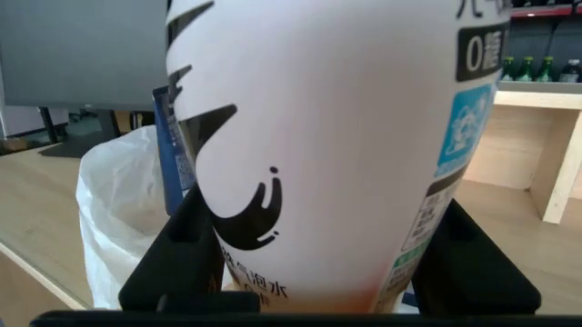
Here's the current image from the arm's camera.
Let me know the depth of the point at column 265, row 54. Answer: around 5.0 cm
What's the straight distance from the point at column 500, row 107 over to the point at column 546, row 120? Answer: around 6.5 cm
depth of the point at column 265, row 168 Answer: around 6.0 cm
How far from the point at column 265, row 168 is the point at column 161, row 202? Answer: around 37.0 cm
